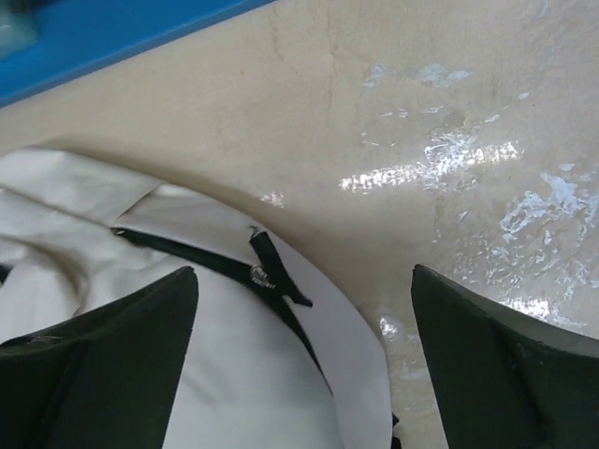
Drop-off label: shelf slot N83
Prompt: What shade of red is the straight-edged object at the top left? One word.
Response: Blue

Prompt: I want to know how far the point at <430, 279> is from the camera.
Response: 5.0 inches

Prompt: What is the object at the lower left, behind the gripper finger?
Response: White fabric pouch with zipper

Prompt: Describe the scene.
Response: A white fabric pouch with a black zipper lies on a shiny, worn beige surface. Part of a blue object crosses the top left corner. Two dark gripper fingers reach in from the bottom.

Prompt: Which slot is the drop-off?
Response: The drop-off is shelf slot N83.

